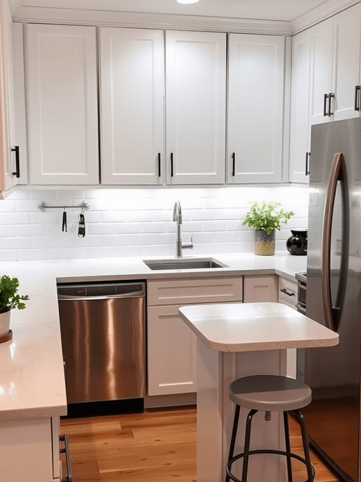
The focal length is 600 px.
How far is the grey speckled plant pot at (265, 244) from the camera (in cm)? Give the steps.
Edge pixels: (264, 230), (264, 255)
Real span ≈ 18.2 cm
Apparent span = 255 - 230 = 25 px
Distance = focal length * real span / apparent span = 600 * 18.2 / 25 = 436.8 cm
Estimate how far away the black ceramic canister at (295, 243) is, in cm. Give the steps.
Edge pixels: (296, 229), (296, 255)
Real span ≈ 18.7 cm
Apparent span = 255 - 229 = 26 px
Distance = focal length * real span / apparent span = 600 * 18.7 / 26 = 431.5 cm
